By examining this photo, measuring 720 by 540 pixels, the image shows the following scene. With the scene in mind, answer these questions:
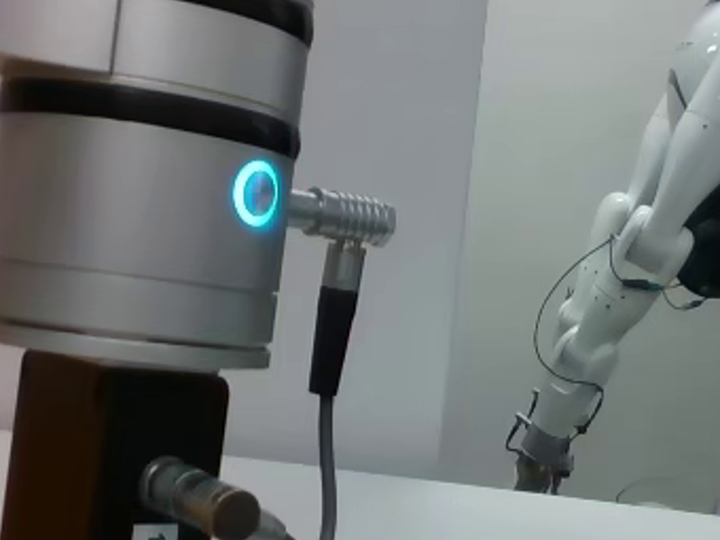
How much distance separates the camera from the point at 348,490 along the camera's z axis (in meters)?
0.715

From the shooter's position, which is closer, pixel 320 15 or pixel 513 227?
pixel 320 15

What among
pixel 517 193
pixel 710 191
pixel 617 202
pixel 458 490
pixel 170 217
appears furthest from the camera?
pixel 517 193

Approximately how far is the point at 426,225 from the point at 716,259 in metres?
1.241

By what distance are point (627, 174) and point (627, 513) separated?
6.548 ft

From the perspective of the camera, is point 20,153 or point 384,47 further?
point 384,47

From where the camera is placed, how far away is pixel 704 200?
73.61 inches

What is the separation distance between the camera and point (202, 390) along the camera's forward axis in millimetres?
272

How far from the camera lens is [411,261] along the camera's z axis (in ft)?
2.500

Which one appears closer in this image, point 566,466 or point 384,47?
point 384,47

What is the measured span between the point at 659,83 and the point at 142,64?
246.9cm

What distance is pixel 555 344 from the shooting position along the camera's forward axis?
6.617ft

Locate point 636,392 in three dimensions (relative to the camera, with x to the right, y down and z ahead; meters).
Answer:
(0.574, 0.255, 2.642)

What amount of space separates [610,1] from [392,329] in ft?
6.488

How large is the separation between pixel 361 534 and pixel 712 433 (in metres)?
2.123

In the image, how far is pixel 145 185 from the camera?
25.5cm

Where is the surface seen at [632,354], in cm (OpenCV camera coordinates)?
(56.4, 17.5, 264.0)

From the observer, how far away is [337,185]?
763 millimetres

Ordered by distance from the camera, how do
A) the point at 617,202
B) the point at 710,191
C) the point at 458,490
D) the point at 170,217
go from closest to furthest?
1. the point at 170,217
2. the point at 458,490
3. the point at 710,191
4. the point at 617,202

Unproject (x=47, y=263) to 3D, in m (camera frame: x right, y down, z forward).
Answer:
(-0.060, -0.001, 0.256)

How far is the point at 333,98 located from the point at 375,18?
5.2 centimetres

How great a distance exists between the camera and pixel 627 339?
2660 mm

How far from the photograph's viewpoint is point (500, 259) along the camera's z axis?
2.699 m
